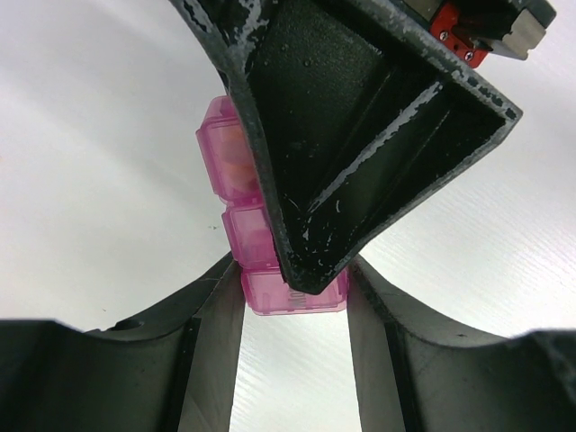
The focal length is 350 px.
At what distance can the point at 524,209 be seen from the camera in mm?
233

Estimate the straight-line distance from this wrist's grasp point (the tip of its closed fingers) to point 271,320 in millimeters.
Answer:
95

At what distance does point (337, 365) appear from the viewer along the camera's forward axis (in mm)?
236

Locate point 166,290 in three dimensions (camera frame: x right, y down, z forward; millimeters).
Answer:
(-80, 47, 223)

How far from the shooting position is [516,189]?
0.23m

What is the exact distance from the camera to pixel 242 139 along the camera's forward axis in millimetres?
100

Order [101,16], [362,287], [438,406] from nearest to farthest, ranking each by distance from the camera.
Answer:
[438,406], [362,287], [101,16]

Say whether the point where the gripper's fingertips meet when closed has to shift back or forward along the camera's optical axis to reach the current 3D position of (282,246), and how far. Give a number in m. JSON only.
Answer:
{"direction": "back", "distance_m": 0.055}

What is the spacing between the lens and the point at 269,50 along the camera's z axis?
6.5cm

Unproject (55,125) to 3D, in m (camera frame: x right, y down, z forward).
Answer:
(-0.143, -0.055, 0.210)

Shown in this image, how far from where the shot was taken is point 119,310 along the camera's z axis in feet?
0.73

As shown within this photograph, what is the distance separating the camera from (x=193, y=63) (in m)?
0.21

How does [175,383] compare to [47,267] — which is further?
[47,267]

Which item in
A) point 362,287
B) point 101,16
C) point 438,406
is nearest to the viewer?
point 438,406

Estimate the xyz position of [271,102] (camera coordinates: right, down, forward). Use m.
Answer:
(-0.004, -0.023, 0.071)

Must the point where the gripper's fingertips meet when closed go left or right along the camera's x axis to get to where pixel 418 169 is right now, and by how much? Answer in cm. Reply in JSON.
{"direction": "right", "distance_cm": 3.0}

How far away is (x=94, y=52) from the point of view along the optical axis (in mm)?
207

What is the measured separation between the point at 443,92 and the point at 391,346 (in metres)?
0.06

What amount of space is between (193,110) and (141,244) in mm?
89

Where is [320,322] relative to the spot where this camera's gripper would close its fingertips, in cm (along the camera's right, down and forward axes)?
(1.8, 5.1, 8.3)

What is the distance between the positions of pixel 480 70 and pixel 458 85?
18.9 centimetres

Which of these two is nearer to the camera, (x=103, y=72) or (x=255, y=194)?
(x=255, y=194)

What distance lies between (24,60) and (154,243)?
131 mm

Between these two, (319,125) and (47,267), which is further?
(47,267)

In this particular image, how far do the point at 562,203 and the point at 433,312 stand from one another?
21.2cm

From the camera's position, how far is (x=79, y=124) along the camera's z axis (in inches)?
8.29

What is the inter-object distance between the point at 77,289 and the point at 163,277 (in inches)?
2.13
